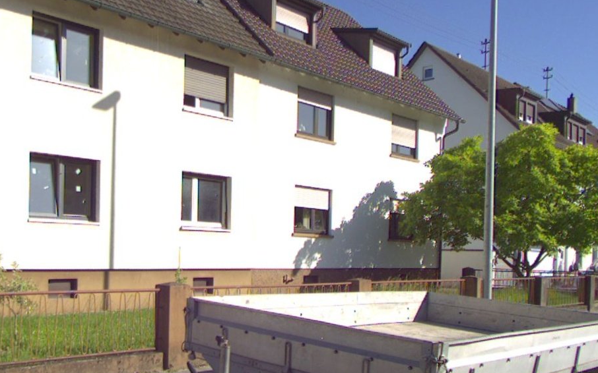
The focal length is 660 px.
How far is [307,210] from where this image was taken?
19.9 meters

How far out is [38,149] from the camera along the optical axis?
12.4m

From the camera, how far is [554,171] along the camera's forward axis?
19.0 metres

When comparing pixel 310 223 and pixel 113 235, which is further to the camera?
pixel 310 223

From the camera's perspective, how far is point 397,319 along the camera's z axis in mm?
7696

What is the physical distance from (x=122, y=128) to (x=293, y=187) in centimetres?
600

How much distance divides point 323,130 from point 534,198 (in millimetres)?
6144

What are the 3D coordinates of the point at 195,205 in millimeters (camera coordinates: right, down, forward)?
(-2529, 432, 15879)

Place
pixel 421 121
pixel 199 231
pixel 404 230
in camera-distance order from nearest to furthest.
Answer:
pixel 199 231, pixel 404 230, pixel 421 121

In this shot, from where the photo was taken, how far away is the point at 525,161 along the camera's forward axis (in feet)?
64.5

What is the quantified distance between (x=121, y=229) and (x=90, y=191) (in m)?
1.03

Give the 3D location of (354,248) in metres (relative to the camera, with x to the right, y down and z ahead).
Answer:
(1.64, 1.86, 20.86)

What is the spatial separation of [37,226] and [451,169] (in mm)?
12927

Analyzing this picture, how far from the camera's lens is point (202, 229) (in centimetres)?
1577

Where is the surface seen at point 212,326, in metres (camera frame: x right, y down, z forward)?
(-0.66, 1.04, 4.98)

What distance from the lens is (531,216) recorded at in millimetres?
19463

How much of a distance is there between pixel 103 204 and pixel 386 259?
11.3m

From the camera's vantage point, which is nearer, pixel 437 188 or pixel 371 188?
pixel 437 188

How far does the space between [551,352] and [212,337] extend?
2526mm

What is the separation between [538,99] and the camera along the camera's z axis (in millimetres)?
41808

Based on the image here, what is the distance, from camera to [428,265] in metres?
24.5

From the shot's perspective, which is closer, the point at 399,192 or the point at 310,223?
the point at 310,223

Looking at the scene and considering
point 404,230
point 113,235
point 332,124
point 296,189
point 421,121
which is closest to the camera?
point 113,235
